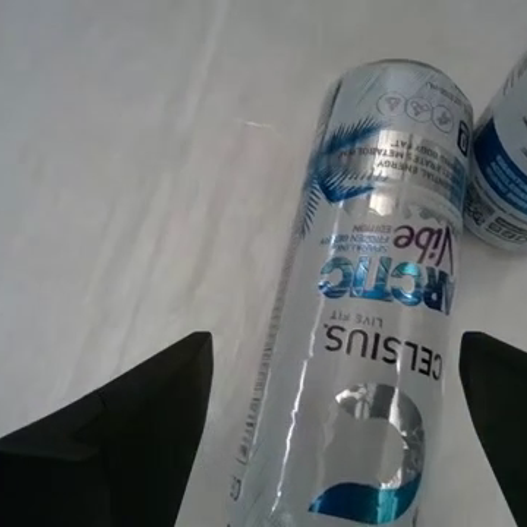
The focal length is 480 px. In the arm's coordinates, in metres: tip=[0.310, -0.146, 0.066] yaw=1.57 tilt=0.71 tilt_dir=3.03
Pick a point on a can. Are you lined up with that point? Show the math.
Can: at (341, 417)
Where the gripper would land if lowered vertically: (323, 361)
Offset right in the picture: about 0.005 m
Offset up in the picture: about -0.014 m
Picture right, in the arm's axes = (cos(yaw), sin(yaw)) = (cos(1.57), sin(1.57)) = (0.001, 1.000)
Picture up, in the arm's axes = (-sin(yaw), cos(yaw)) = (-1.000, 0.001)
Move = offset right * picture right + offset up * picture up = 0.005 * (0.001, 1.000) + (-0.014) * (-1.000, 0.001) = (0.014, 0.005) m
New position = tip + move = (0.310, -0.146) + (0.014, 0.005) = (0.324, -0.141) m
Distance to move = sqrt(0.014^2 + 0.005^2) = 0.015 m
Lined up (within 0.02 m)? 0.015 < 0.02, so yes
